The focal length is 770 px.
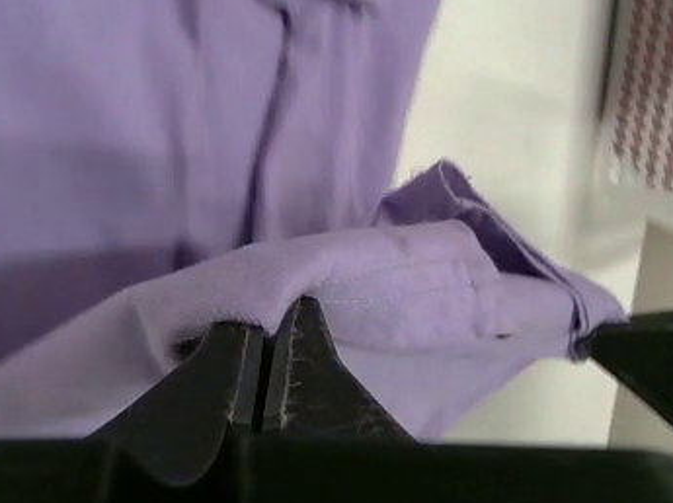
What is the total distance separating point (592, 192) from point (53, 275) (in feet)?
1.507

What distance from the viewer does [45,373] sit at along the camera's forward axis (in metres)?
0.205

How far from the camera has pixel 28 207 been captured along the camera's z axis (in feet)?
0.739

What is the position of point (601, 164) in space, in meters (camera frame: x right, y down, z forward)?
(0.198, -0.065, 0.578)

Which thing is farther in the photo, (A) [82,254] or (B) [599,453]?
(A) [82,254]

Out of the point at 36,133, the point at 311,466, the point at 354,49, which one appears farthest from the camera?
the point at 354,49

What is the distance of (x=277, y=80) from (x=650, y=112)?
0.342 metres

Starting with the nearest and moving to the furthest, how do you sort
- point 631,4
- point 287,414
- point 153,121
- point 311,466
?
1. point 311,466
2. point 287,414
3. point 153,121
4. point 631,4

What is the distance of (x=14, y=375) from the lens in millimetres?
208

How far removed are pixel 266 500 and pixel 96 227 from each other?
225 millimetres

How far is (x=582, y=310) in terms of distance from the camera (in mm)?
314

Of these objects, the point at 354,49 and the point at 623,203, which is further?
the point at 623,203

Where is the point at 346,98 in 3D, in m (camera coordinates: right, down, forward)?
(0.004, -0.066, 0.327)

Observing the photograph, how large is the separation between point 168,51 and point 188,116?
24mm

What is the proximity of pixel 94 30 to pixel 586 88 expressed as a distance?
0.409m

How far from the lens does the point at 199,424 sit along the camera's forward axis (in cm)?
8.3

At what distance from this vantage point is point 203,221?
28.1cm

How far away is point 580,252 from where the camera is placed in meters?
0.601

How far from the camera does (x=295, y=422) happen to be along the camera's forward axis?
84 millimetres

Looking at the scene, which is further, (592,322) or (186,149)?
(592,322)

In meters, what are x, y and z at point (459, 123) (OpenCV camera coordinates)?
(0.066, -0.069, 0.417)

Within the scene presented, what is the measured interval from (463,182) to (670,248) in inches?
20.26

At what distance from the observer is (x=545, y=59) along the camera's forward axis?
48.7cm
